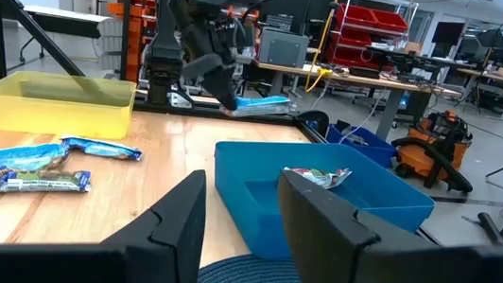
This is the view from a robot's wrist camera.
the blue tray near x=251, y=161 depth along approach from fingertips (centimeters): 36
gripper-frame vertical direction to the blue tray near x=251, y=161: down
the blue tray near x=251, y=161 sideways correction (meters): 0.05 to the right
